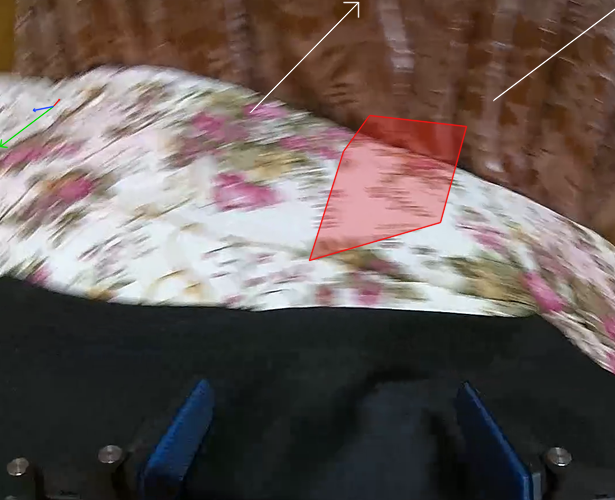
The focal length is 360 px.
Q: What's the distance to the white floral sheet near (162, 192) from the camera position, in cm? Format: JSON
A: {"estimate_cm": 26}
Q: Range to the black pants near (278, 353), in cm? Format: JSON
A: {"estimate_cm": 12}
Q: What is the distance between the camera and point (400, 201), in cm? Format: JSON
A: {"estimate_cm": 30}
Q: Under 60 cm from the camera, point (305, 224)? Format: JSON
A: {"estimate": true}
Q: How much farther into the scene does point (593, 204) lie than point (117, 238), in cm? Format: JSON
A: {"estimate_cm": 21}
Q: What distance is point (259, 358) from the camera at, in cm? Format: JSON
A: {"estimate_cm": 12}
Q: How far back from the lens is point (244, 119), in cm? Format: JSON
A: {"estimate_cm": 40}
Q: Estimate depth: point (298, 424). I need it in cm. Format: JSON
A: {"estimate_cm": 11}
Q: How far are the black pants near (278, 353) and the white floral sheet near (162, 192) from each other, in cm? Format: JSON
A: {"estimate_cm": 19}
